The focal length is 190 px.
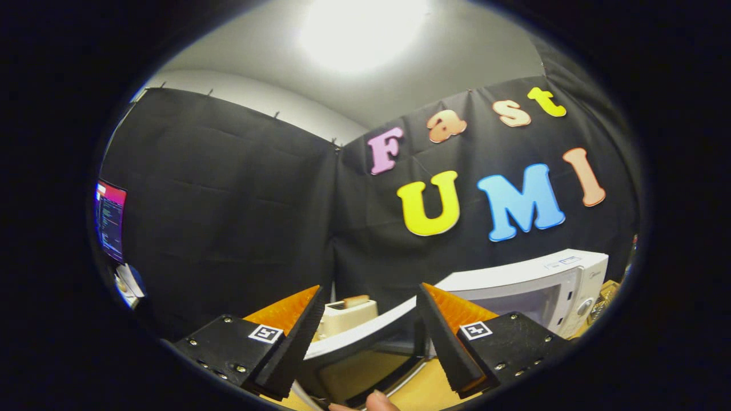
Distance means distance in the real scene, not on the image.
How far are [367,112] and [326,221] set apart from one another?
6.103 ft

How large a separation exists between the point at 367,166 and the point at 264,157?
658 mm

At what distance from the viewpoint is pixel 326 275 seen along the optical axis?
101.2 centimetres

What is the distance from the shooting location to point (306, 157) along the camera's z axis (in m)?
1.176

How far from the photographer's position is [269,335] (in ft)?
0.197

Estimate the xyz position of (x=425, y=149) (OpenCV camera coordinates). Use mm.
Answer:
(288, -394, 939)

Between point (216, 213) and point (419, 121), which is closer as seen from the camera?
point (216, 213)

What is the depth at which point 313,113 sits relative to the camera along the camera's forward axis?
1.737 metres

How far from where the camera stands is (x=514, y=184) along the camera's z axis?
60.6cm

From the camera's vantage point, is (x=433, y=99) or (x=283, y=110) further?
(x=433, y=99)

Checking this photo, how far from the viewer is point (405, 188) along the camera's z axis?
955mm

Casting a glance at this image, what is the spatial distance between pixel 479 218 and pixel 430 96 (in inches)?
79.34

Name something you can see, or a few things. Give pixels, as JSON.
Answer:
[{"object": "white microwave", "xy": [548, 279]}, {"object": "lit screen", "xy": [111, 220]}, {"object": "wooden tabletop", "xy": [420, 391]}]

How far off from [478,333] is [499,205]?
743 millimetres

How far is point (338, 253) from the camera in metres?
1.097

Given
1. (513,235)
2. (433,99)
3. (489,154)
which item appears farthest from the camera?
(433,99)

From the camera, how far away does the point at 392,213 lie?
96.3 centimetres

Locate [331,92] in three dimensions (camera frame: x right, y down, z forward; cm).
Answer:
(-47.5, -160.5, 171.4)
